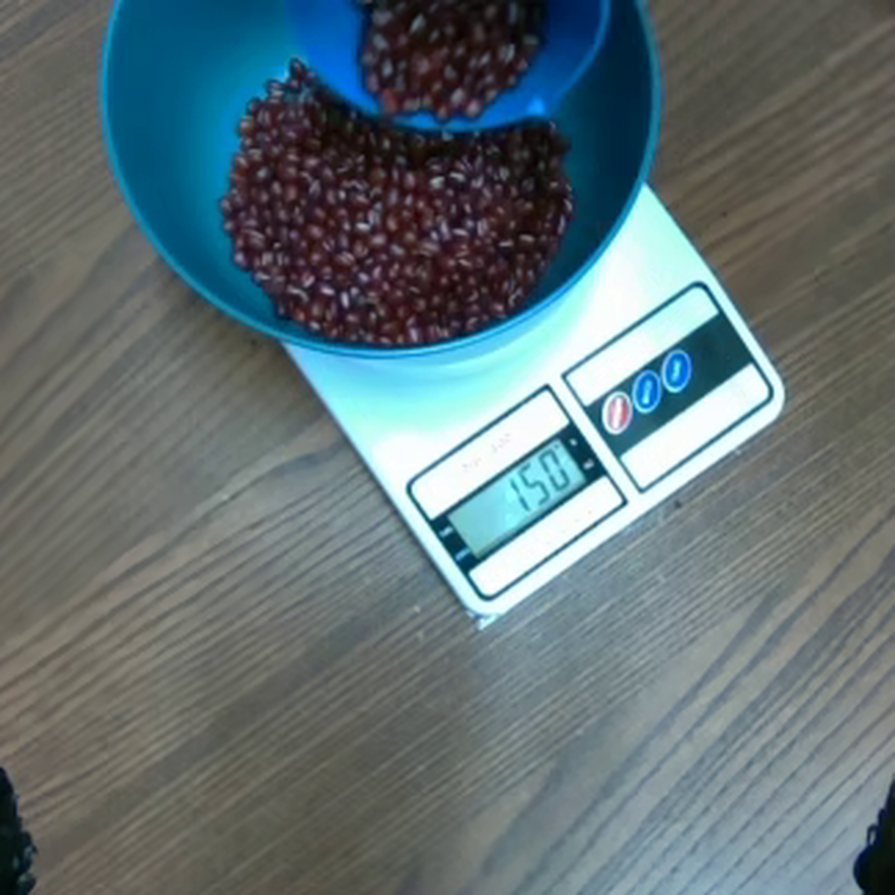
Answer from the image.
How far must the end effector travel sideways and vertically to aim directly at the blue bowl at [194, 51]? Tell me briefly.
Translate 92mm left and 76mm up.
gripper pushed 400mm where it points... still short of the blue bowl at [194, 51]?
No
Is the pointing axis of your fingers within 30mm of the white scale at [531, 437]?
No
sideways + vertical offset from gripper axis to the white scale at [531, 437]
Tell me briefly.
Move 25mm right and 59mm down.
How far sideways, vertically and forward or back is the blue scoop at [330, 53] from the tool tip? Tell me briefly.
Should be 47mm left, 75mm up and 275mm forward.
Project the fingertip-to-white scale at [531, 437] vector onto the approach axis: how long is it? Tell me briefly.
About 250mm along the axis.
